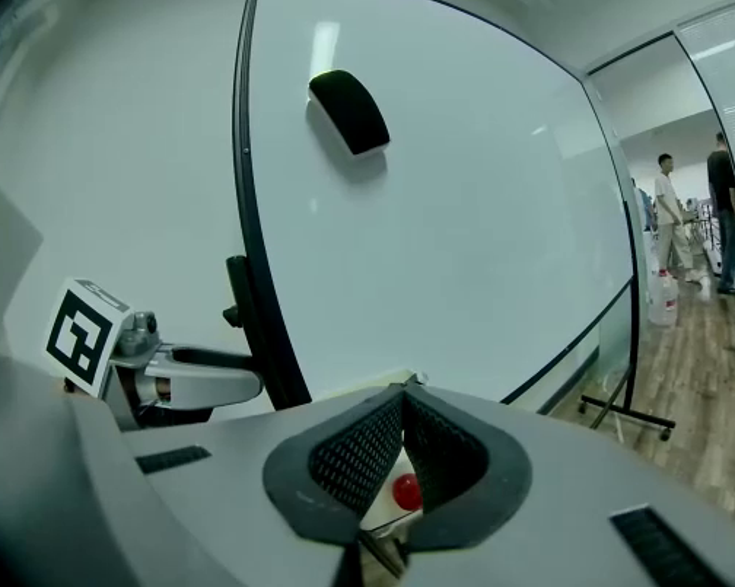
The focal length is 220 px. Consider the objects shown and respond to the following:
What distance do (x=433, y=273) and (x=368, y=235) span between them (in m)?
0.097

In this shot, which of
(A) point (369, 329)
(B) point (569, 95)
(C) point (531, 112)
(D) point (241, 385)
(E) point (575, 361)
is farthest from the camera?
(E) point (575, 361)

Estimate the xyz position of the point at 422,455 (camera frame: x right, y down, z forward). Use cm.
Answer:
(2.2, 7.4, 8.7)

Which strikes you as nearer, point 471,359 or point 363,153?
point 363,153

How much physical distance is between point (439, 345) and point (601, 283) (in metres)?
0.579

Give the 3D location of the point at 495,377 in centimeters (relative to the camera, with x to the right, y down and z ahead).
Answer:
(20.2, 14.3, 31.2)

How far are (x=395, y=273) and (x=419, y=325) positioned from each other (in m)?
0.073

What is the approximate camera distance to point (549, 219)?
32.8 cm

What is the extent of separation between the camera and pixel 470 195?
0.274 meters

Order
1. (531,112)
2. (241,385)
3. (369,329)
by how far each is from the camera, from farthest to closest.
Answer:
(531,112)
(369,329)
(241,385)

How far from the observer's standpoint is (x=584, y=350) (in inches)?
45.51

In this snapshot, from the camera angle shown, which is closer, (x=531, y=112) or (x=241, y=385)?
(x=241, y=385)

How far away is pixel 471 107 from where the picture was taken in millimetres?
268

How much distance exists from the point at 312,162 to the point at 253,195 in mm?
76

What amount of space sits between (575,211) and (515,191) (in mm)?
248

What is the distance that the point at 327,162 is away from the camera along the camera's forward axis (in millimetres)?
229

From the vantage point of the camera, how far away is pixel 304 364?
244mm

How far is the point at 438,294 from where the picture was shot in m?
0.275

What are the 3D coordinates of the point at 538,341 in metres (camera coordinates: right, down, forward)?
(0.316, 0.098, 0.336)

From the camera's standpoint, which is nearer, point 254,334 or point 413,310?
point 254,334

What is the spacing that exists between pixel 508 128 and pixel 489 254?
0.262 meters

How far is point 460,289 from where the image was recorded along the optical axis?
0.921ft

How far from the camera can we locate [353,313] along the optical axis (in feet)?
0.826
